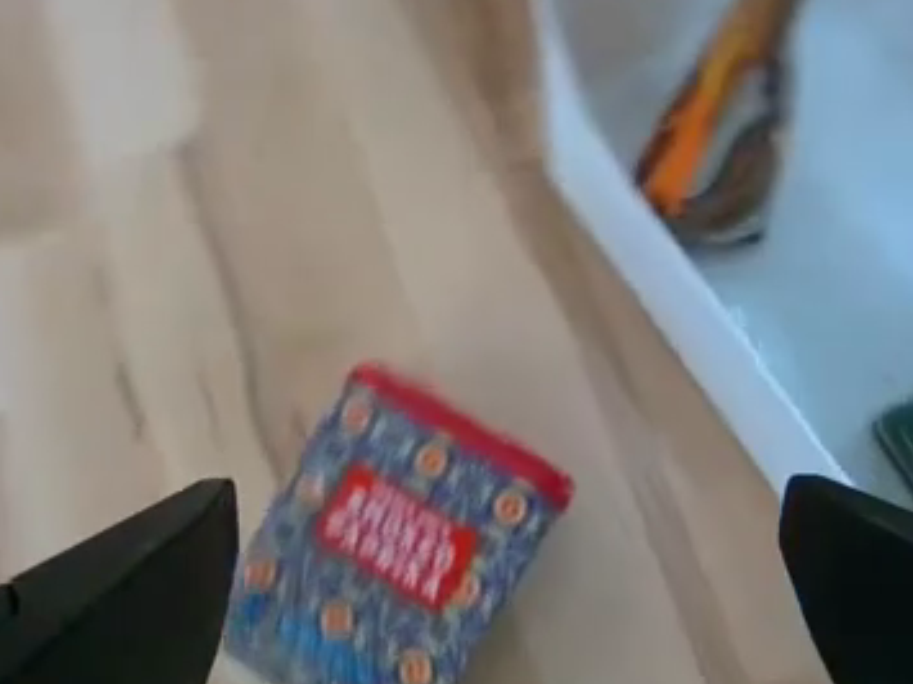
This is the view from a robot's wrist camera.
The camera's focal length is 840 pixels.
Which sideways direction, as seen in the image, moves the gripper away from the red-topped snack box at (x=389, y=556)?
Right.
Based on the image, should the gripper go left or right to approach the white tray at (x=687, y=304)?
Right.
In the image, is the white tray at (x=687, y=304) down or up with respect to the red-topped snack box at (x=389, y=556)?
Up.
